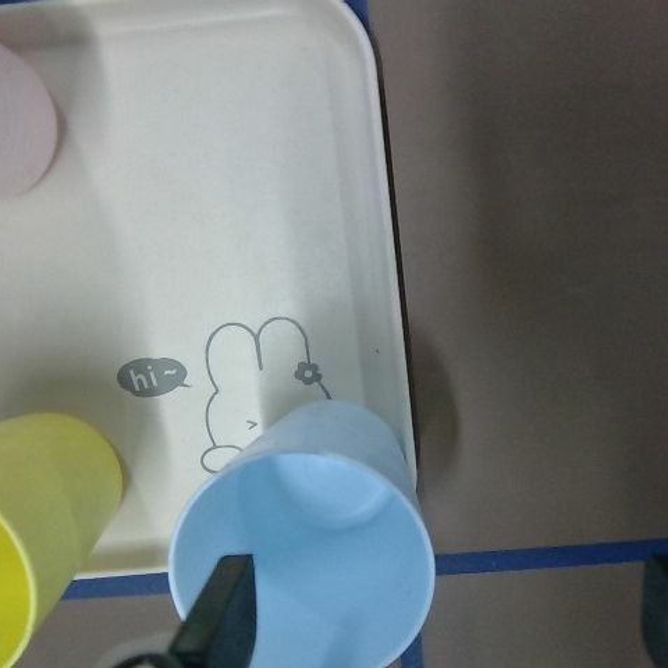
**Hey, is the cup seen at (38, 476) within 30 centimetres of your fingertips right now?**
yes

